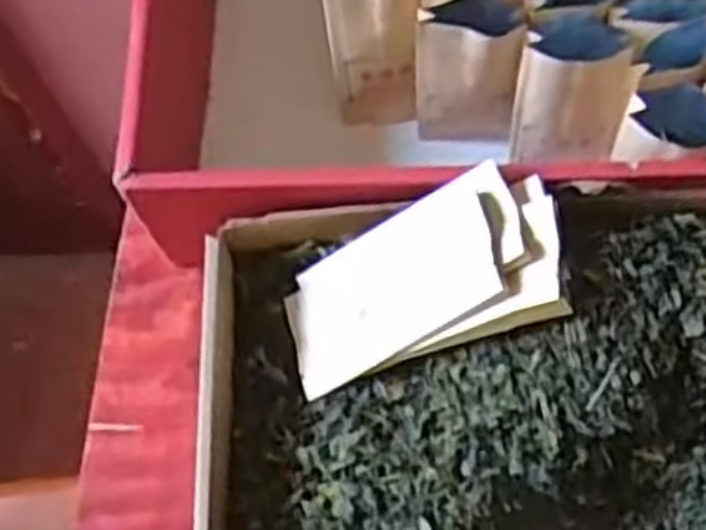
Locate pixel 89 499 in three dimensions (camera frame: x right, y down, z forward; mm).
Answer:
(-127, 114, 491)

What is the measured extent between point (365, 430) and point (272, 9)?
0.286 metres

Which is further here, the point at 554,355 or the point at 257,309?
the point at 257,309

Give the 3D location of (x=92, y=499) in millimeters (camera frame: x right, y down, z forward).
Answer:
(-126, 114, 491)

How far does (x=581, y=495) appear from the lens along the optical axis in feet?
1.365

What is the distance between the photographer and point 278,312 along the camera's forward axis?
1.525 ft

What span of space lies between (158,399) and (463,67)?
0.223 meters

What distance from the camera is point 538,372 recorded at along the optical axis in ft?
1.319

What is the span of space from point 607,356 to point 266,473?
0.154 meters

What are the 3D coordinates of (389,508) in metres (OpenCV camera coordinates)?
(0.015, 0.102, 0.413)

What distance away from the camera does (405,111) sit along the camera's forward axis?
53.2 cm

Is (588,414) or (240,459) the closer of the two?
(588,414)

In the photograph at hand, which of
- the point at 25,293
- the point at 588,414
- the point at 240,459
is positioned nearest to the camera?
the point at 588,414

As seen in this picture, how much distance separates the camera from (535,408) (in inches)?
15.67

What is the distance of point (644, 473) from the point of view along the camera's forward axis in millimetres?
422

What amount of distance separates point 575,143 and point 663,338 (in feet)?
0.443

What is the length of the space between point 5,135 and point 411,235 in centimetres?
79.8

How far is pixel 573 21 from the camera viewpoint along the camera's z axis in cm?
44.5

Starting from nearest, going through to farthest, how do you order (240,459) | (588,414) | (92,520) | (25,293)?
(588,414), (240,459), (92,520), (25,293)

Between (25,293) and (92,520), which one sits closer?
(92,520)

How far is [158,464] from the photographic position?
1.636 ft

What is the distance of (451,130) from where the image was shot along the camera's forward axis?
0.533 meters
